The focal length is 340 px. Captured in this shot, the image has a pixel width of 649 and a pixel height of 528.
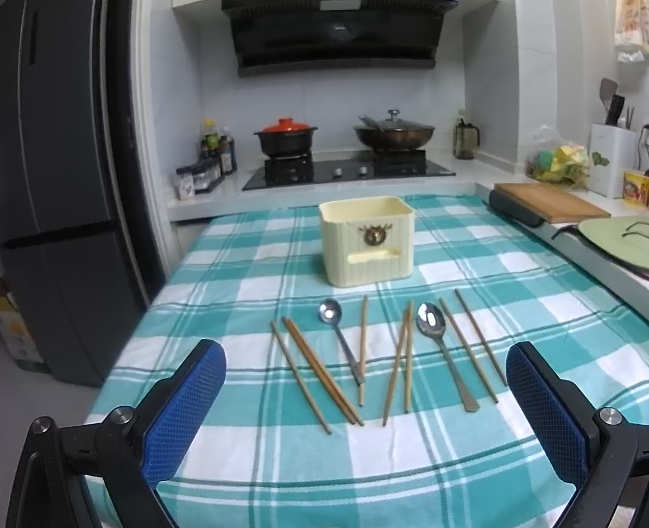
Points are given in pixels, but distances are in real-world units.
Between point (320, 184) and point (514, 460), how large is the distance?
0.953 metres

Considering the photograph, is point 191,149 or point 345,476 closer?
point 345,476

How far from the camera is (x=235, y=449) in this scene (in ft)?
0.999

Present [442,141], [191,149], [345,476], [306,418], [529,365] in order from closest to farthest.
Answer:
[529,365]
[345,476]
[306,418]
[191,149]
[442,141]

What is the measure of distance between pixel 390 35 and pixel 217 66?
30.56 inches

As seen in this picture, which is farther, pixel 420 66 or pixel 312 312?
pixel 420 66

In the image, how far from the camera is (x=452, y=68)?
130.9 centimetres

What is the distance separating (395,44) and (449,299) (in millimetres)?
1159

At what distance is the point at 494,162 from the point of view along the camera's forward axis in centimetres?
119.9

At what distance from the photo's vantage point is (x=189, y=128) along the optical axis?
1.189 meters

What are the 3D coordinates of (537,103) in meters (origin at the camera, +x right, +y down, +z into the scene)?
(0.764, -0.585, 0.940)

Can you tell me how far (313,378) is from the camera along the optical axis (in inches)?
15.66

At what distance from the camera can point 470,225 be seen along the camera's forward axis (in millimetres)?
799

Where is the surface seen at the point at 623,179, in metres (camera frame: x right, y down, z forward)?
(0.961, -0.266, 0.738)

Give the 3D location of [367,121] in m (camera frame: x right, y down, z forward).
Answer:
(0.124, -0.428, 0.941)

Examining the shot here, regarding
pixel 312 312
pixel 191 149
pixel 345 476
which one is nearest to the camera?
pixel 345 476

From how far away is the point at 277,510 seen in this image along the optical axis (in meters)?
0.239

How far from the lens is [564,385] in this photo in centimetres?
7.2

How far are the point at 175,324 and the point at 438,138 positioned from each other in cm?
142.2

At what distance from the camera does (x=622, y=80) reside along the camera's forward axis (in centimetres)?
68.0

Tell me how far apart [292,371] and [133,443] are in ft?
1.185

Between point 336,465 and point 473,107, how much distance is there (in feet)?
4.968

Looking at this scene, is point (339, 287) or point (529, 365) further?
point (339, 287)
